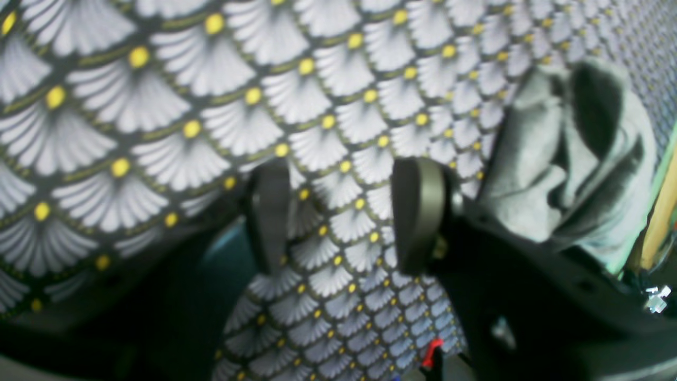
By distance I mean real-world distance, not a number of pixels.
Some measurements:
[request] If I drew a straight line from the point at (x=15, y=67) to the point at (x=373, y=71), how long would it be?
[reply] My estimate is 13.1cm.
[request] Does the point at (x=418, y=59) or the point at (x=494, y=103) sit farther from the camera?
[reply] The farther one is the point at (x=494, y=103).
[request] Report the depth difference of the point at (x=441, y=342) with respect to the point at (x=15, y=67).
[reply] 22.4cm, approximately.
[request] Distance between the point at (x=441, y=342) and the point at (x=310, y=144) please
[reply] approx 27.5cm
[request] For the log: distance between the point at (x=418, y=59) and the point at (x=185, y=271)?
[reply] Close to 15.1cm.
[request] is the point at (x=185, y=271) closer than 3cm to the camera
Reply YES or NO.
[reply] NO
[request] Could you estimate how far the point at (x=310, y=144) is from the camera?
[reply] 14.3cm from the camera.
